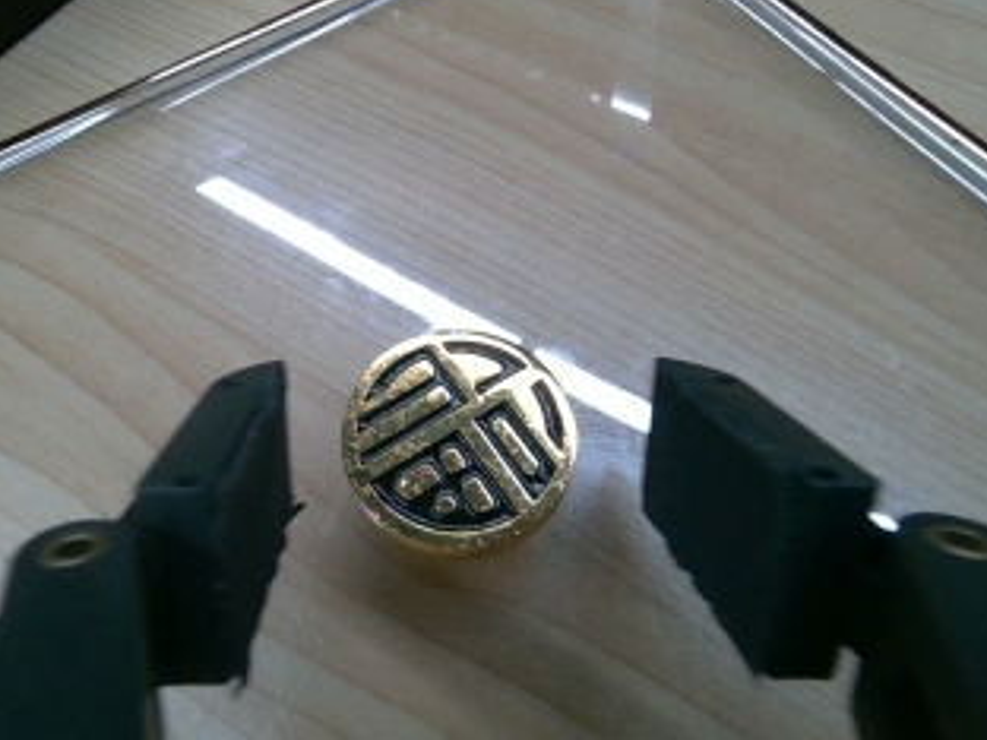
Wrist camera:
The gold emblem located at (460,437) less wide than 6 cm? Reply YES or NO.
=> YES
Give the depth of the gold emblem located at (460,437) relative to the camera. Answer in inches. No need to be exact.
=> 4
